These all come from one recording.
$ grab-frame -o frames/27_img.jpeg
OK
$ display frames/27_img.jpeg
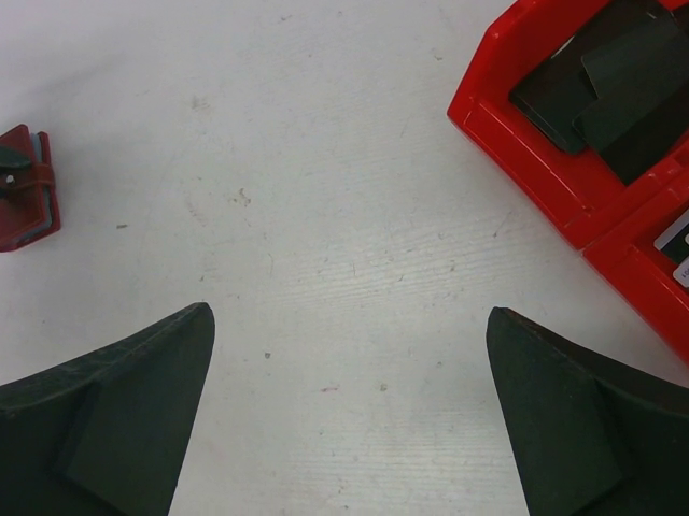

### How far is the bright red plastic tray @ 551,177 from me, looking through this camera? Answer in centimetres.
around 26.3 centimeters

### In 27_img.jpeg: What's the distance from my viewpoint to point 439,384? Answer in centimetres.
around 31.6 centimeters

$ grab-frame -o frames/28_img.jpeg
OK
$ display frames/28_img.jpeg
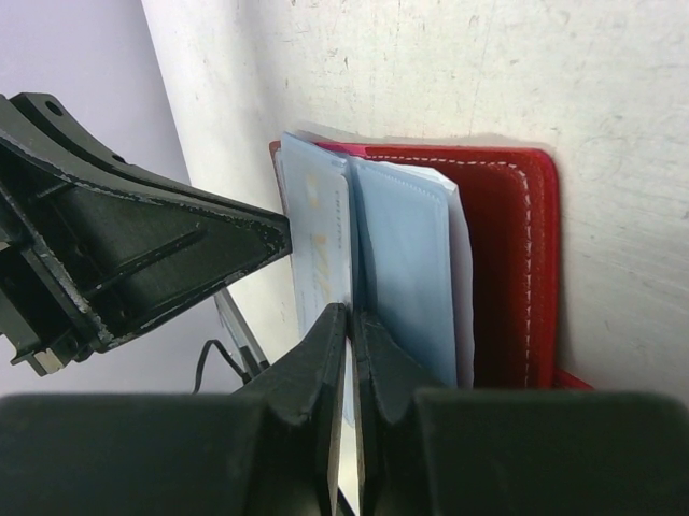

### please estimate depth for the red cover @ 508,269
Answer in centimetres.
around 8.8 centimeters

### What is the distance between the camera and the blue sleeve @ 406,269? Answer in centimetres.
around 11.1 centimeters

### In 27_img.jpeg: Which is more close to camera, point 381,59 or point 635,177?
point 635,177

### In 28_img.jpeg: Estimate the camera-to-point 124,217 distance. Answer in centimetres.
around 18.0 centimeters

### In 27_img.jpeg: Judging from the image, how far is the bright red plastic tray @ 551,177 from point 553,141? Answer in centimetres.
around 4.6 centimeters

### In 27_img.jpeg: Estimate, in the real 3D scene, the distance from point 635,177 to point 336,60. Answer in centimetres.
around 23.0 centimeters

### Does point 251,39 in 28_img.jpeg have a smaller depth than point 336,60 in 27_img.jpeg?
yes

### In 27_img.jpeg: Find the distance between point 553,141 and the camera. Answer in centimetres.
around 29.5 centimeters

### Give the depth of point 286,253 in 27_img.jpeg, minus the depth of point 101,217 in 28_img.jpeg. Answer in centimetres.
18.7 centimeters

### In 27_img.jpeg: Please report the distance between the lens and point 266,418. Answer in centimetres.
around 35.9 centimeters

